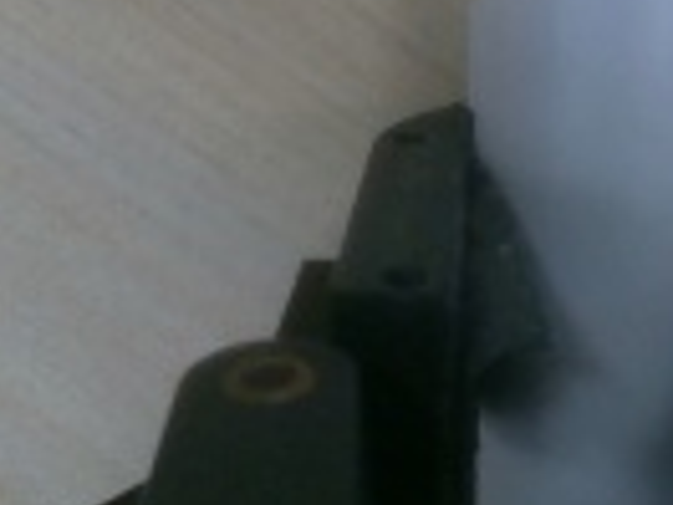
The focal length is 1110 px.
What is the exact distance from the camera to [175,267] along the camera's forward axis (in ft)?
0.398

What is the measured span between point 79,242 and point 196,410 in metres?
0.057

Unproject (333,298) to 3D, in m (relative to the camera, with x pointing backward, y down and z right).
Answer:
(-0.074, 0.003, 0.000)

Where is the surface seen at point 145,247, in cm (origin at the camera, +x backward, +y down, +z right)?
(-12.1, -0.1, -1.9)

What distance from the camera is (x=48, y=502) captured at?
0.133 m

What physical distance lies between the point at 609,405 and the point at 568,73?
1.06 inches

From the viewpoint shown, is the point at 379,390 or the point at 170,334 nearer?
the point at 379,390

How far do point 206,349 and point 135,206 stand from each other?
0.017m

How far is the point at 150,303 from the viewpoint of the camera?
12.3cm

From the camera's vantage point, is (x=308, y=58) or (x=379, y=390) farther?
(x=308, y=58)

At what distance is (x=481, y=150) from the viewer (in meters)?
0.090

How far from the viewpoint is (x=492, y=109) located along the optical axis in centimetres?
8.7

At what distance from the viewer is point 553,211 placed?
86 mm

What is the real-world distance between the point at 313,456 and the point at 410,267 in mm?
16

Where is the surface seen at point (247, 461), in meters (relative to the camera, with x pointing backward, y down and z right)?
(-0.065, 0.011, -0.005)

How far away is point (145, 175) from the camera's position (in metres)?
0.118

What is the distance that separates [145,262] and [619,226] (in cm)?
5.6

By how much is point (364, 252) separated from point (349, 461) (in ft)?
0.058

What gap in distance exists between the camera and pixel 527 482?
0.094 meters

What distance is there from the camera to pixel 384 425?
75mm
